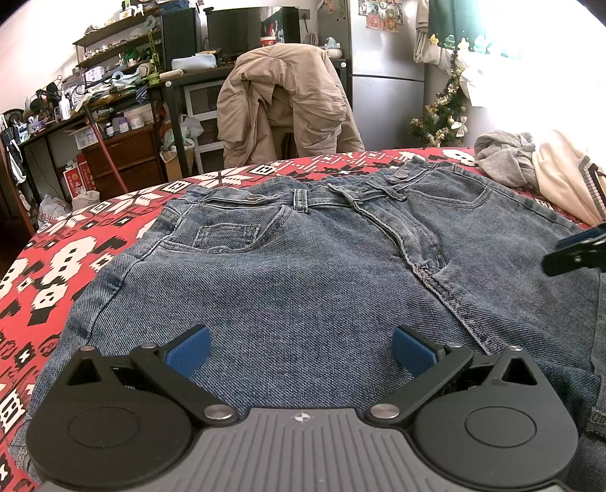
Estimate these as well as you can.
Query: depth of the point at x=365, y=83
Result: That's 1313 mm.
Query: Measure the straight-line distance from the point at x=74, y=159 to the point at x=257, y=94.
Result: ~1504 mm
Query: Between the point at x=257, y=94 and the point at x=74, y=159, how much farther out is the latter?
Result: by 473 mm
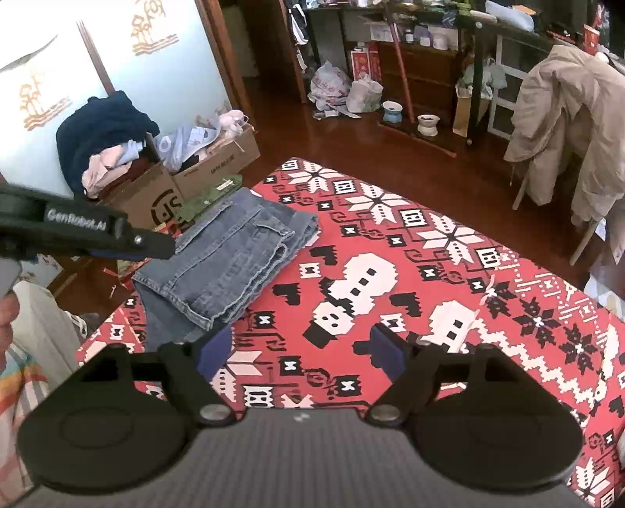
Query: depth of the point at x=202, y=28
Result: That's 1175 mm.
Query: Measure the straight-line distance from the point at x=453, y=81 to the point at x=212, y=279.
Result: ~1579 mm
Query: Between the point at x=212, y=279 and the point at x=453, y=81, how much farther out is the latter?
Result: by 824 mm
